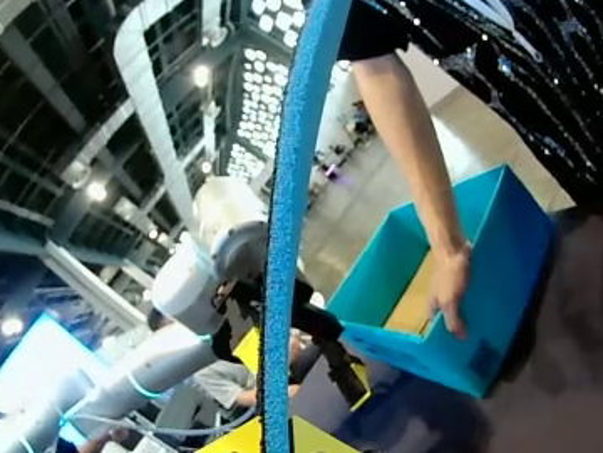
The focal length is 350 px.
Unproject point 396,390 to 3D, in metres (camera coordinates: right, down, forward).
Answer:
(0.170, 0.277, 0.551)

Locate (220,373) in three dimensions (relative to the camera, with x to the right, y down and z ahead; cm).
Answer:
(-40.6, 72.5, 161.9)

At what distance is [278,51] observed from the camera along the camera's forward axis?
6.892 meters

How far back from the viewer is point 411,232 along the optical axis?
0.790 m

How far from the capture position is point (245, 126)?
7.631 m

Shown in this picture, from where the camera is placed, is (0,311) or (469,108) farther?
(0,311)

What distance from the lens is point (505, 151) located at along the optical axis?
2.522m

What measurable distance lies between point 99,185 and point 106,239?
151.0 centimetres

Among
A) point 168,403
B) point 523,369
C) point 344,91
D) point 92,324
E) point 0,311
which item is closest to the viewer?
point 523,369

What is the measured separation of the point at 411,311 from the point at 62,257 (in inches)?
268.74

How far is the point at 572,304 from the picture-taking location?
35.0 centimetres

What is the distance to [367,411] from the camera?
568mm

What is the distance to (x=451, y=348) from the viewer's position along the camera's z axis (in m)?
0.370

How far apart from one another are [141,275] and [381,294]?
744.0 cm

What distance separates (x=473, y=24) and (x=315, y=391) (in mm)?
814

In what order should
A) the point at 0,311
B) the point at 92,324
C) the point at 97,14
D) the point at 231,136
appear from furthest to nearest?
the point at 231,136 > the point at 92,324 > the point at 0,311 > the point at 97,14

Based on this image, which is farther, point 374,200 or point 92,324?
point 92,324

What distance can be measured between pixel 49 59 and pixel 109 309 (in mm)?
4529

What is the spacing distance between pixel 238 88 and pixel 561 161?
8.017m

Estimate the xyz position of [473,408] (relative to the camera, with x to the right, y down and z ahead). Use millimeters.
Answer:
(233, 228, 381)

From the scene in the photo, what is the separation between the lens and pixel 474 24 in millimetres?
311

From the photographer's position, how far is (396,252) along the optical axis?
2.550 ft

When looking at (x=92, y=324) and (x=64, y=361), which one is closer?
(x=64, y=361)
